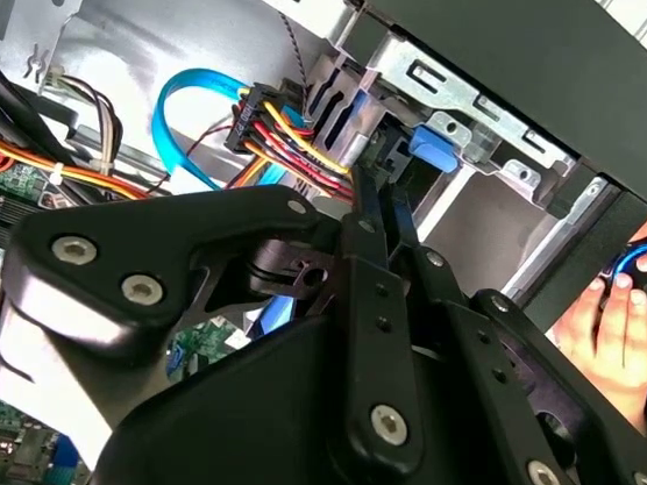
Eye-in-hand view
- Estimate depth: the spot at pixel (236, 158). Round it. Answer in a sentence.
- The distance from the camera to the spot at pixel (236, 158) is 31 centimetres.
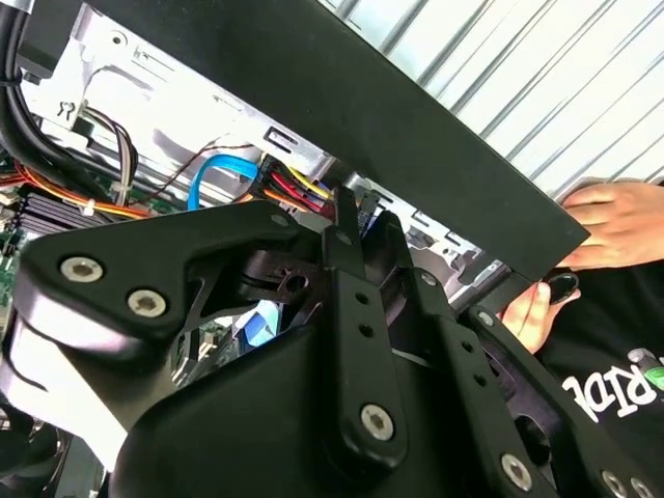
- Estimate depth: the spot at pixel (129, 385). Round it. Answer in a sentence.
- The distance from the camera to the spot at pixel (129, 385) is 7 centimetres.
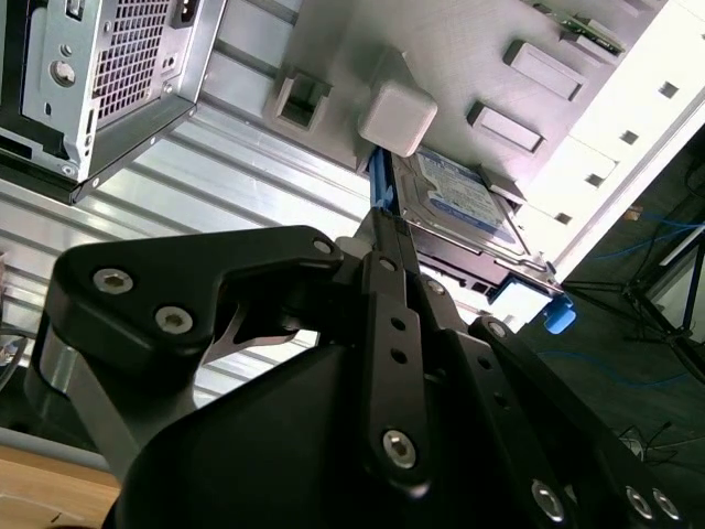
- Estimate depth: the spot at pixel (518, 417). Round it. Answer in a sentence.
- The distance from the camera to the spot at pixel (518, 417) is 8 centimetres.
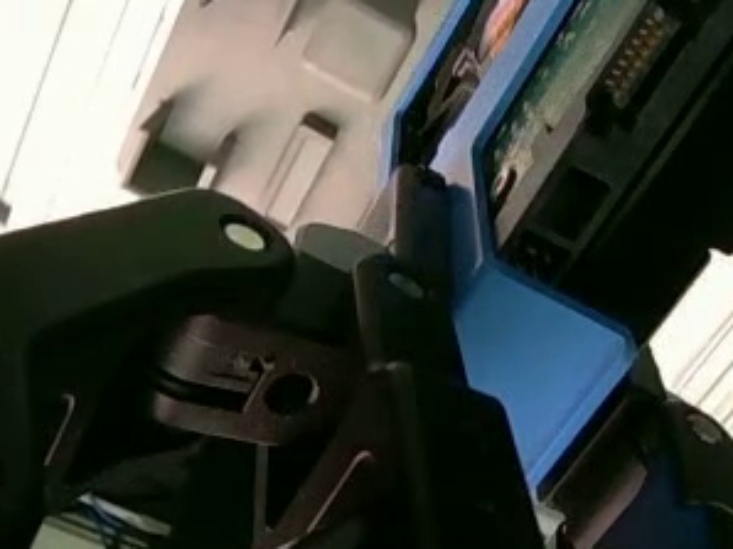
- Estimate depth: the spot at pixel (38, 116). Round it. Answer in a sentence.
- The distance from the camera to the spot at pixel (38, 116) is 49 centimetres.
